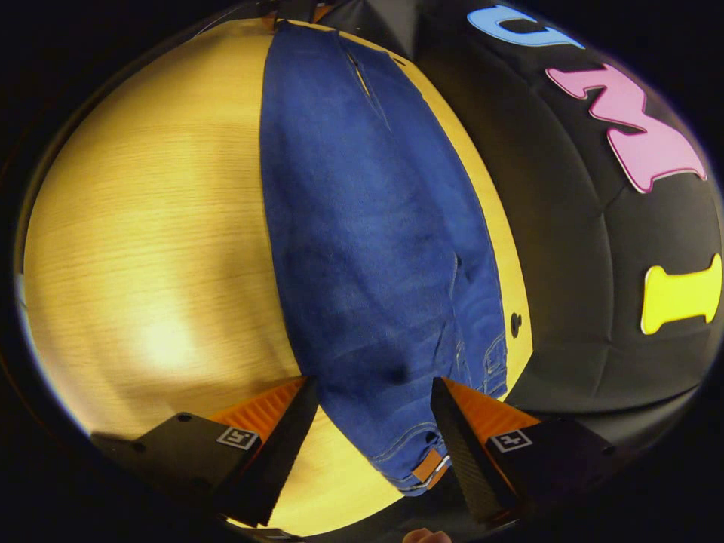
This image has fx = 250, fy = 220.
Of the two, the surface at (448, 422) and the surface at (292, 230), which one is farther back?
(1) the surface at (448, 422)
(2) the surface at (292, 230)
(2) the surface at (292, 230)
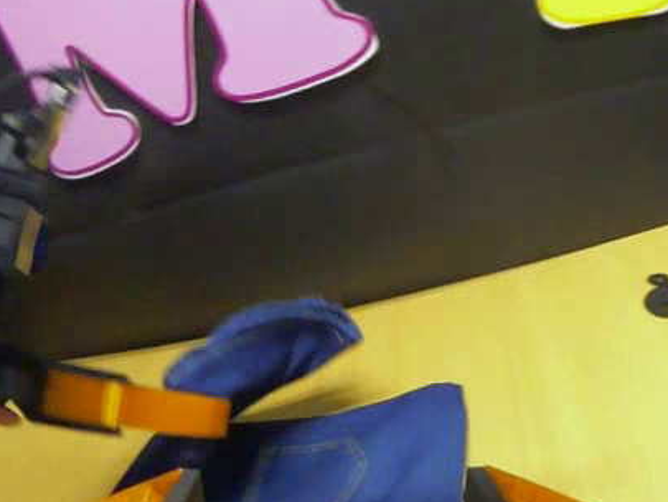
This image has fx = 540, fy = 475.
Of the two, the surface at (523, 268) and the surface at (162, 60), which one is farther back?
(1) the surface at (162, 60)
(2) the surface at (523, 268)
(2) the surface at (523, 268)
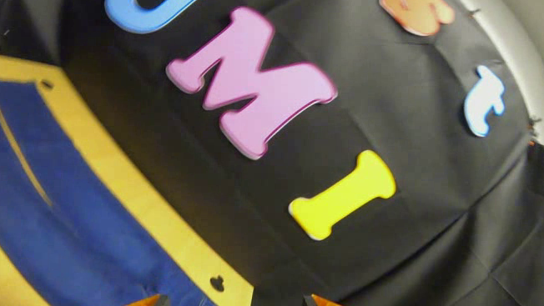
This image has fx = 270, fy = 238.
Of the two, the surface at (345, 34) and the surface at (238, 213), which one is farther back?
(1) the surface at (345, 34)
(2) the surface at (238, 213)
(2) the surface at (238, 213)
